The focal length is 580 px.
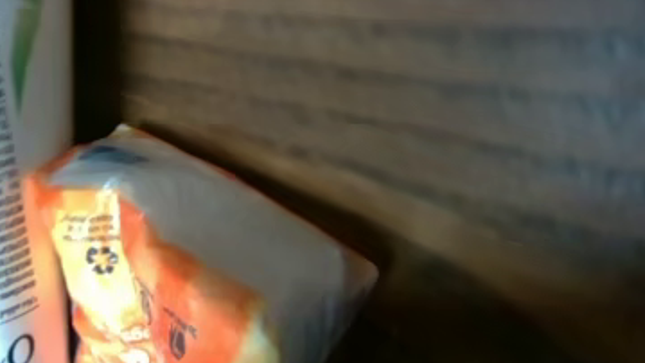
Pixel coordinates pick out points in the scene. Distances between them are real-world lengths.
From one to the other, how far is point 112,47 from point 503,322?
79 millimetres

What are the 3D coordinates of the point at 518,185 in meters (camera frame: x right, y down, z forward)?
(0.023, 0.001, 0.073)

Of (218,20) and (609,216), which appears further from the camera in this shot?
(218,20)

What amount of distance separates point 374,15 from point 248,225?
32 mm

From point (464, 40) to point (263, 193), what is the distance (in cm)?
3.8

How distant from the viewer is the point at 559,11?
6.6 centimetres

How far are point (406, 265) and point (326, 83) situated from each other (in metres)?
0.028

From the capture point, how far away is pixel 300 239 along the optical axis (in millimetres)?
79

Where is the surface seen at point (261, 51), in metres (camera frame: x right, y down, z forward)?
(-0.009, -0.019, 0.087)

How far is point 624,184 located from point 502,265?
1.7cm

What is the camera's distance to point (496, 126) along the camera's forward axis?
0.072 meters

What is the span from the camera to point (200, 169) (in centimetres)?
8.8

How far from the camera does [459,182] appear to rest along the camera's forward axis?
7.7 centimetres

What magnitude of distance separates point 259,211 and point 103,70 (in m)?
0.048

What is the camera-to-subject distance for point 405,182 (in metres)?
0.081

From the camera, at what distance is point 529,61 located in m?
0.069

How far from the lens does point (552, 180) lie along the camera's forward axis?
0.071 m

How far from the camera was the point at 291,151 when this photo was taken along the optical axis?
0.291 feet

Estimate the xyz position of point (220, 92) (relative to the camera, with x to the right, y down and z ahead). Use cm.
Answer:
(-1.7, -1.4, 9.3)
